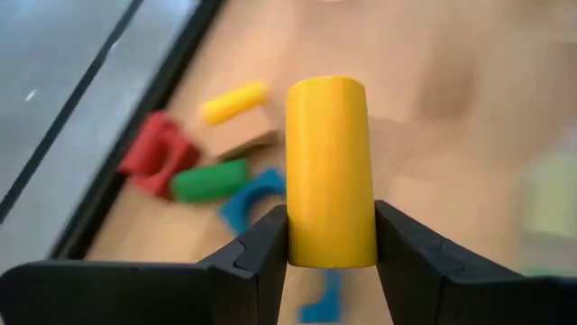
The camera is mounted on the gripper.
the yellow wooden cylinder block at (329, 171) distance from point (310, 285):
0.17 m.
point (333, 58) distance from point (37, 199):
1.62 m.
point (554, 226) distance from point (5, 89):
2.27 m.
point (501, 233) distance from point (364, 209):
0.19 m.
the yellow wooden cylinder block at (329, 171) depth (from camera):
0.09 m.
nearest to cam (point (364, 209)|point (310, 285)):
Point (364, 209).
